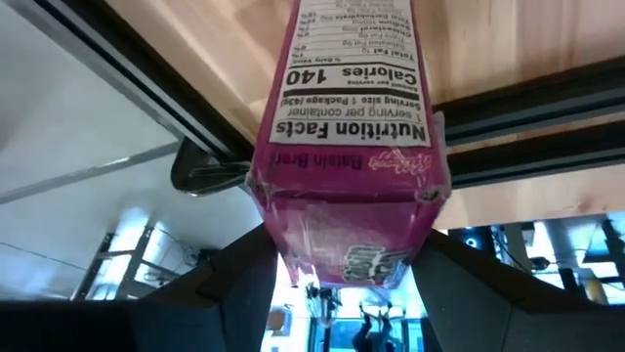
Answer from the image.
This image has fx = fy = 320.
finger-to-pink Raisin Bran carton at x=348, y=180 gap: 5 centimetres
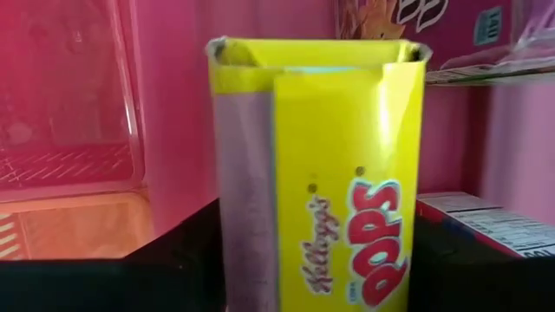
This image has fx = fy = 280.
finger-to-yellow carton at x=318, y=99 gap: 6 centimetres
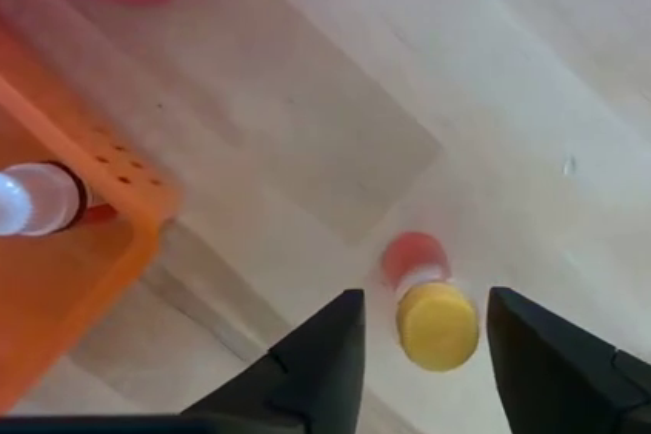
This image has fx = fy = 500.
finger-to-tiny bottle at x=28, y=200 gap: 10 centimetres
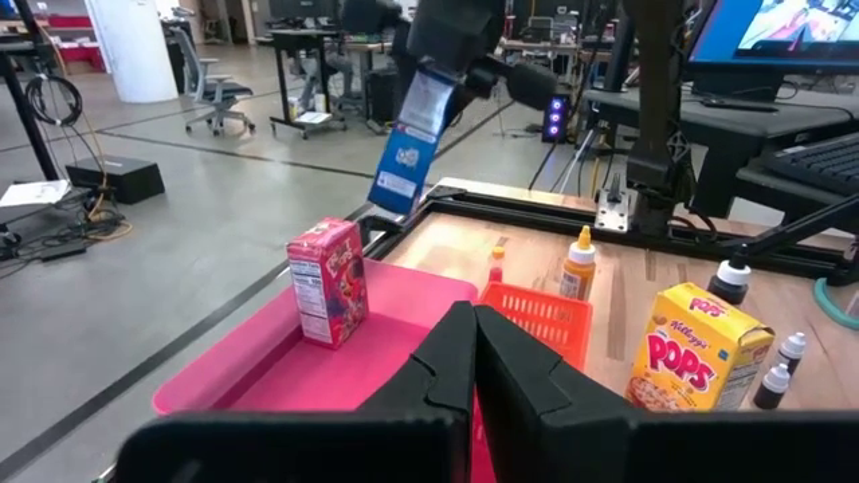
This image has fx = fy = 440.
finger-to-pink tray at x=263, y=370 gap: 38 centimetres
